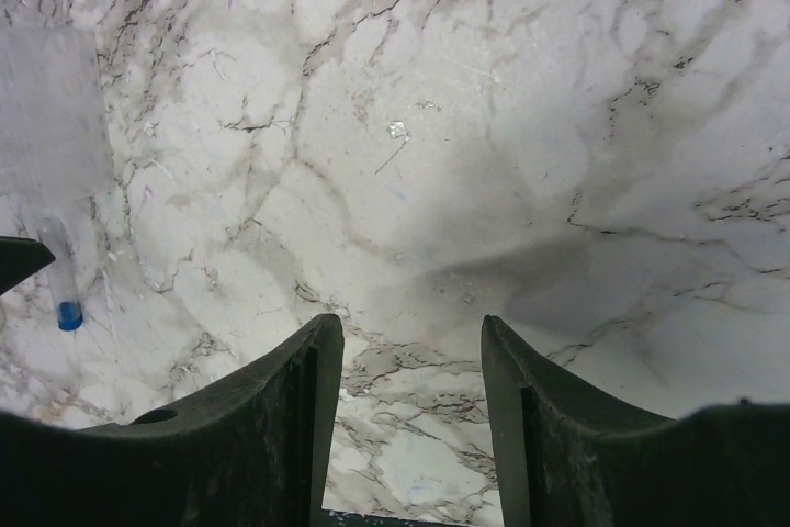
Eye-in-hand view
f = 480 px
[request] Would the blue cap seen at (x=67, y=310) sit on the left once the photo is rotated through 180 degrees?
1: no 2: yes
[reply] 1
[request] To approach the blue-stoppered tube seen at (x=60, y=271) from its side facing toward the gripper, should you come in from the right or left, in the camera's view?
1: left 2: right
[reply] 2
